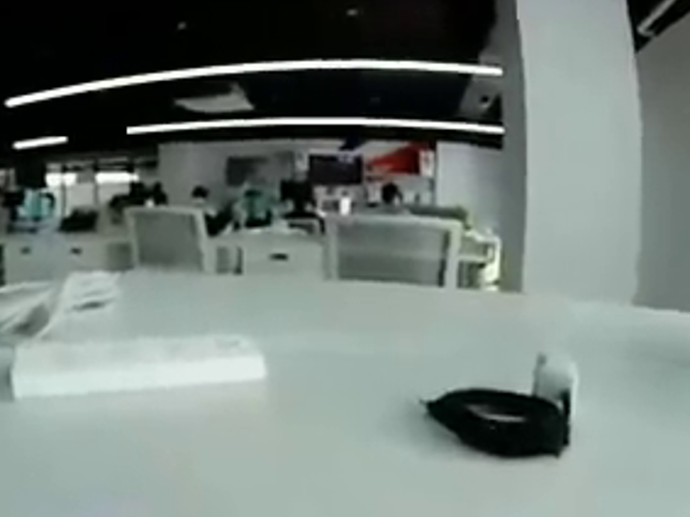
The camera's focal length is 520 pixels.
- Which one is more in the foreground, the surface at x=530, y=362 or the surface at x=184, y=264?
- The surface at x=530, y=362.
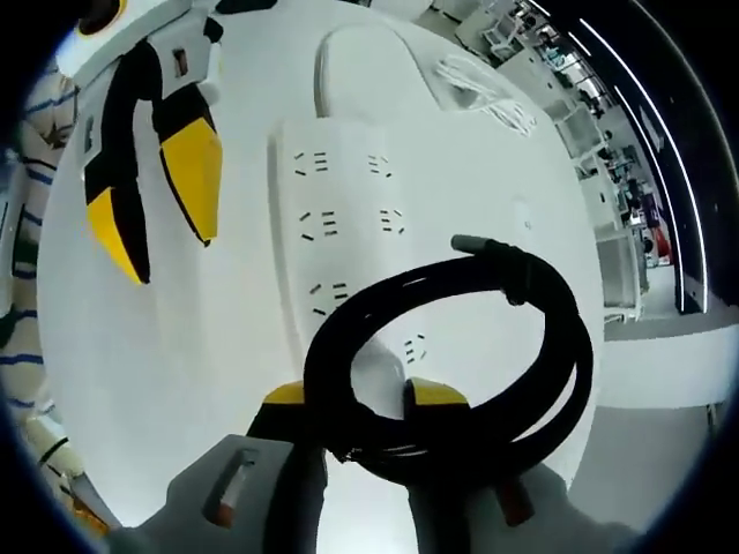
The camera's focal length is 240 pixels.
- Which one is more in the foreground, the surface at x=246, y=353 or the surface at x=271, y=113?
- The surface at x=246, y=353.
